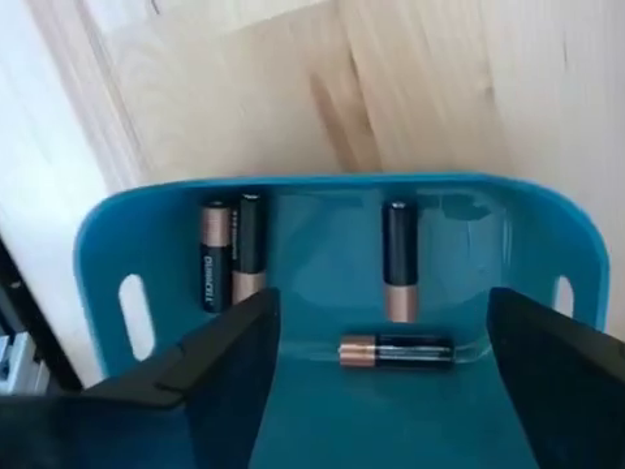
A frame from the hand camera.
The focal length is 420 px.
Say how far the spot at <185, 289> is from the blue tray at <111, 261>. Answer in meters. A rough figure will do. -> 0.04 m.
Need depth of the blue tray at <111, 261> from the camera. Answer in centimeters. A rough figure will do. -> 15 cm.
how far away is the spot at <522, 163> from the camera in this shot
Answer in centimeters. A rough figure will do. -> 16 cm.
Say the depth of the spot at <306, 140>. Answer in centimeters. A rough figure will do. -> 18 cm.
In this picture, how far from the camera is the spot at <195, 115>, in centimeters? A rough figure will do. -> 18 cm.
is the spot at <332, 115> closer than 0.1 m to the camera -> No.
